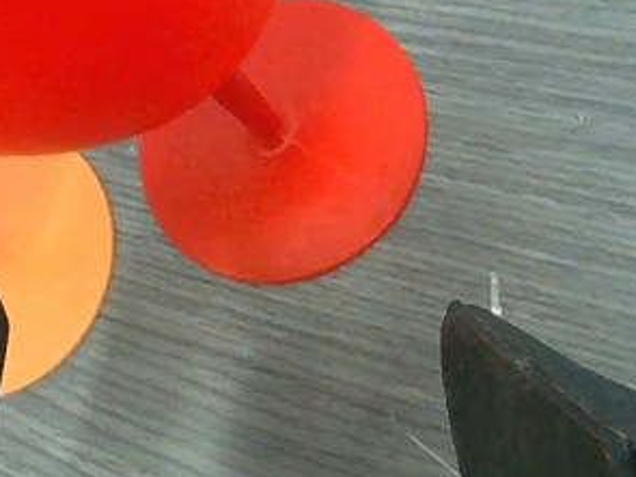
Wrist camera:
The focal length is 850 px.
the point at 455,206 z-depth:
19.8 cm
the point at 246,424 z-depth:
19.7 cm
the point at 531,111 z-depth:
19.9 cm
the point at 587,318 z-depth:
18.5 cm
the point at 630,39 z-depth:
19.7 cm
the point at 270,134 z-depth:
20.3 cm
